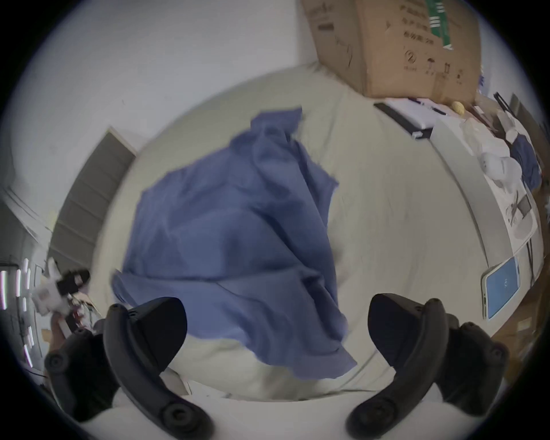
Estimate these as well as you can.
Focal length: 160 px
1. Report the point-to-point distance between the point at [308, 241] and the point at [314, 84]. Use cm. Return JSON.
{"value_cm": 58}
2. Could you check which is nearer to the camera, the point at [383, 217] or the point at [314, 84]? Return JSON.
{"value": "point at [383, 217]"}
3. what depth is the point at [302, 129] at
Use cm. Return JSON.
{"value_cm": 33}
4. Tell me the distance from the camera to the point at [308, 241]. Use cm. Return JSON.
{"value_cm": 21}
